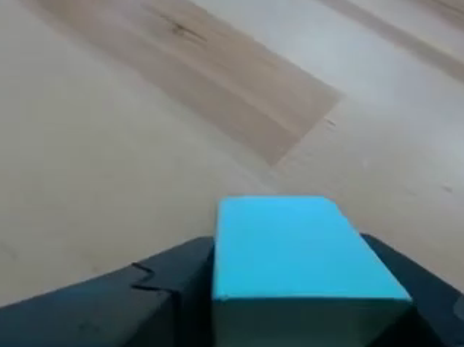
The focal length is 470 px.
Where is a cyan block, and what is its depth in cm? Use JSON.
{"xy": [310, 296], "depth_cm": 7.0}
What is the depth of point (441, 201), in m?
0.12
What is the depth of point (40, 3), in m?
0.16
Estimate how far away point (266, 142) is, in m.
0.13
